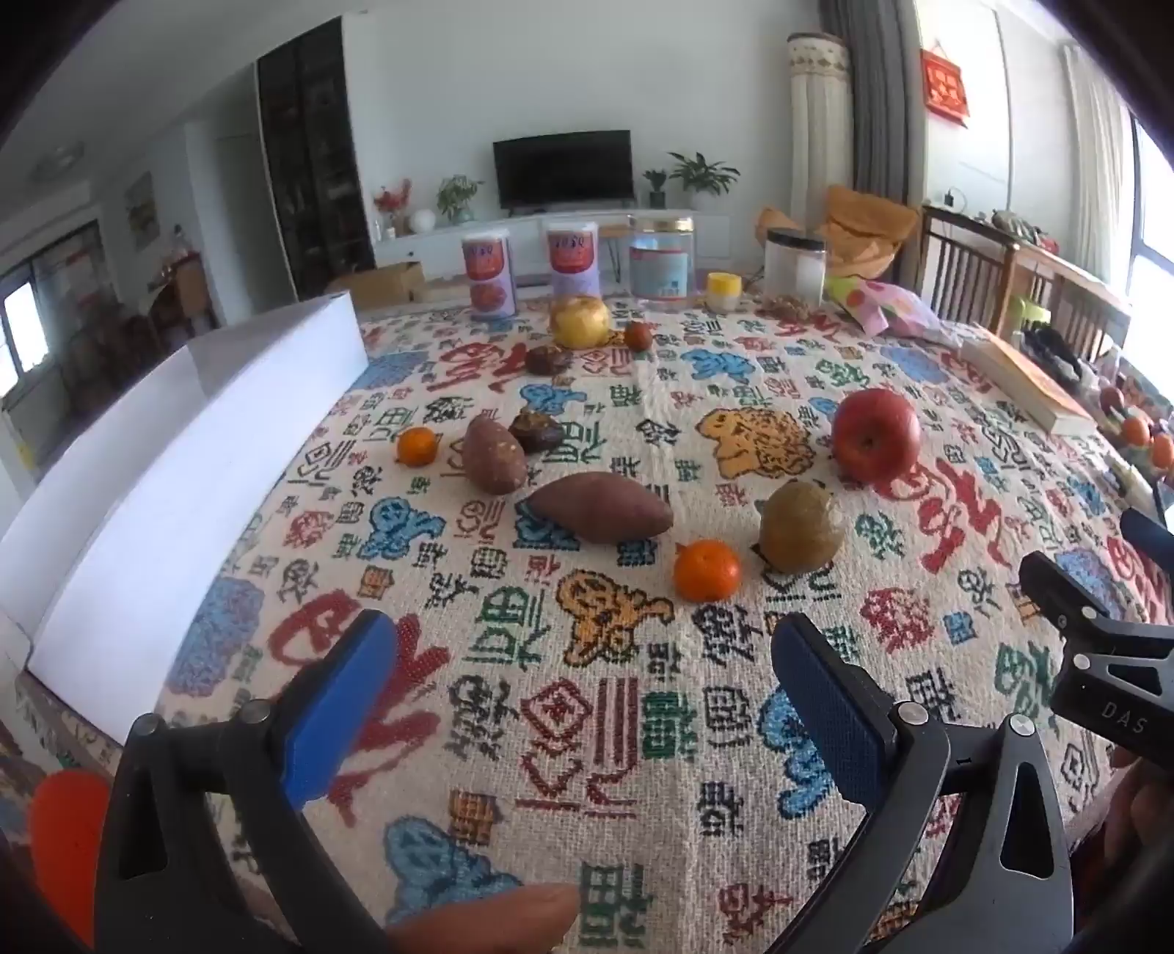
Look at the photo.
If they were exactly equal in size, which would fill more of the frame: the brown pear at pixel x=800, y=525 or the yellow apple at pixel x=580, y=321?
The brown pear.

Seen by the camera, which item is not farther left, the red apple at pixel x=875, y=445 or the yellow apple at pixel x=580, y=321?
The red apple.

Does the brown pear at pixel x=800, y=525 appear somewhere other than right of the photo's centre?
No.

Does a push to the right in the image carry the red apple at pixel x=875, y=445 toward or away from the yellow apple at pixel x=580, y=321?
Away from.

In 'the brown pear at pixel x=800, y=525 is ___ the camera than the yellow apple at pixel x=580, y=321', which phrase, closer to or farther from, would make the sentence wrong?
Farther from.

